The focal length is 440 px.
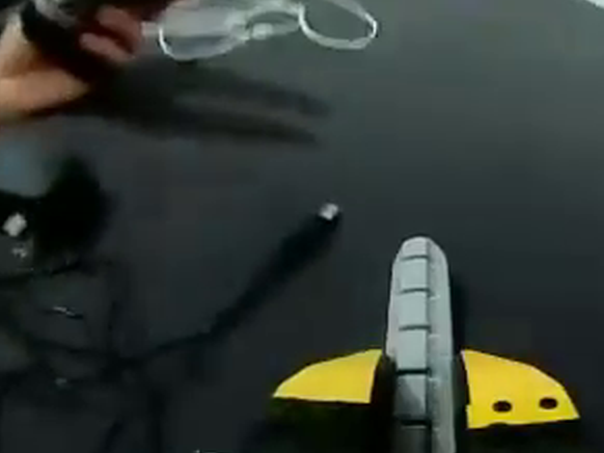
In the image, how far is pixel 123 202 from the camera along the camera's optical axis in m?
0.21

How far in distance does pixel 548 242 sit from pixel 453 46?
258 mm

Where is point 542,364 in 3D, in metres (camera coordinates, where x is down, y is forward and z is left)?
(0.054, 0.138, -0.083)

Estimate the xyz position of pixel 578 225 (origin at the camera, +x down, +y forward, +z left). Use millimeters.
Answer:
(3, 189, -136)

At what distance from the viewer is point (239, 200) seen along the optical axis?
213 millimetres

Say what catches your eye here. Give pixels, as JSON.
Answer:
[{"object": "coiled white wire", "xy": [266, 25]}, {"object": "black wire", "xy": [283, 256]}, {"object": "black adapter", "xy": [48, 206]}]

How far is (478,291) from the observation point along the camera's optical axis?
0.545 feet

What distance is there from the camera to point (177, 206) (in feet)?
0.69

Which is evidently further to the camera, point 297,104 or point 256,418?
point 297,104

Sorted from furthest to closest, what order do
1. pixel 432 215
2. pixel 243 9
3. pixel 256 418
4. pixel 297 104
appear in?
pixel 243 9 → pixel 297 104 → pixel 432 215 → pixel 256 418

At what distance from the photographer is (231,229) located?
0.653 feet

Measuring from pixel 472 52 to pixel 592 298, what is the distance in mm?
283

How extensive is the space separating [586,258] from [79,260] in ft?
0.76

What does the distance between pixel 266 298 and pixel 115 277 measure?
6.8 cm

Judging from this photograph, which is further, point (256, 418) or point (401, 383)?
point (256, 418)

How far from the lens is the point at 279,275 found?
17.8cm

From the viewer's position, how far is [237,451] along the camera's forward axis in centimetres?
12.6

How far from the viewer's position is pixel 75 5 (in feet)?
0.72
